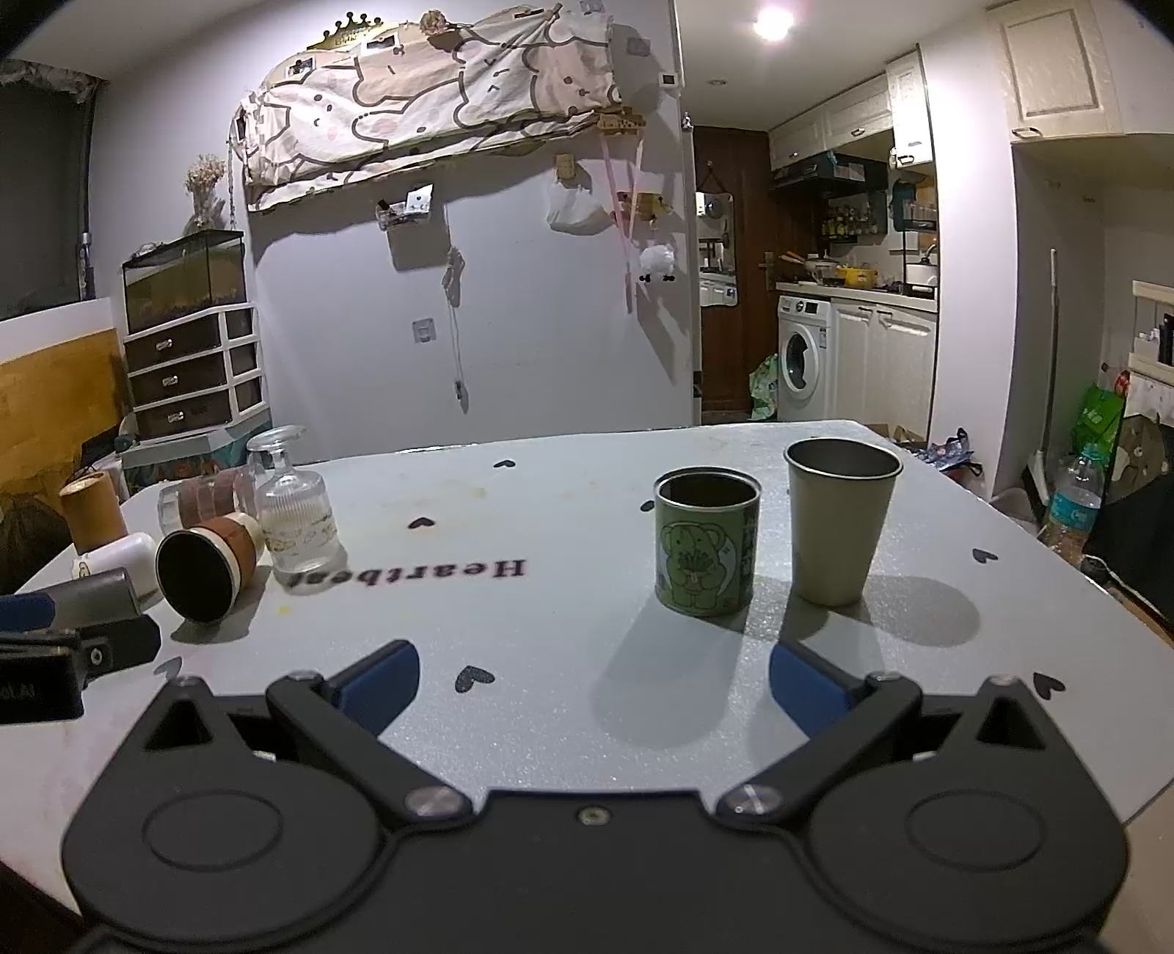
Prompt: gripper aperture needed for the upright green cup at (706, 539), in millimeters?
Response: ~68 mm

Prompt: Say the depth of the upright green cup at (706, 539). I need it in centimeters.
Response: ~33.9 cm

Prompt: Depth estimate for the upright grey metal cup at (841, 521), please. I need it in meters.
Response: ~0.322 m

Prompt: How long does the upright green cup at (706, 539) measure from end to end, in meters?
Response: ~0.107 m

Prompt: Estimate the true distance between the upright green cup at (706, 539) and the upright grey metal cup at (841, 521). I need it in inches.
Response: ~3.5 in

